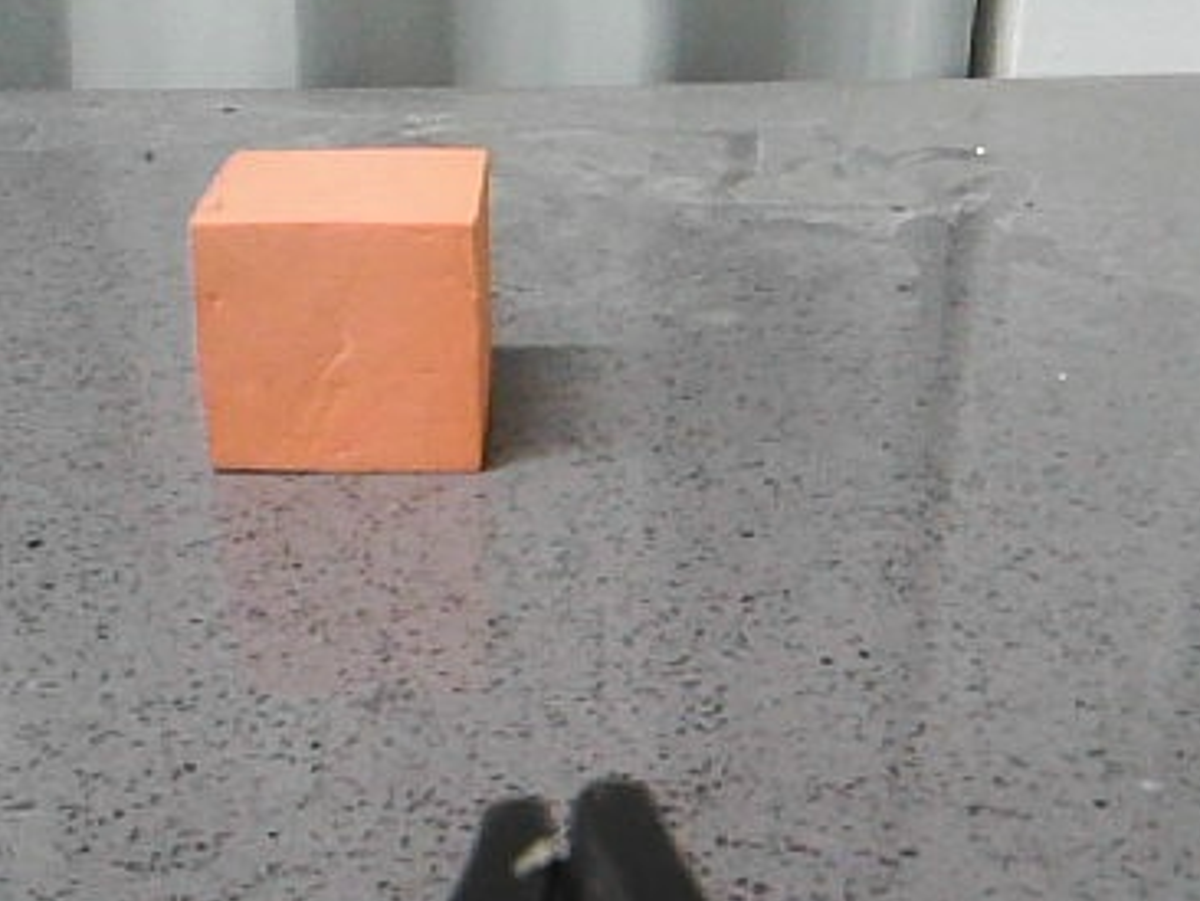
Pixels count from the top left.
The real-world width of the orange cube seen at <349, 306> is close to 6.3cm.
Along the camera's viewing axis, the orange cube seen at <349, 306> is 34.8cm out.
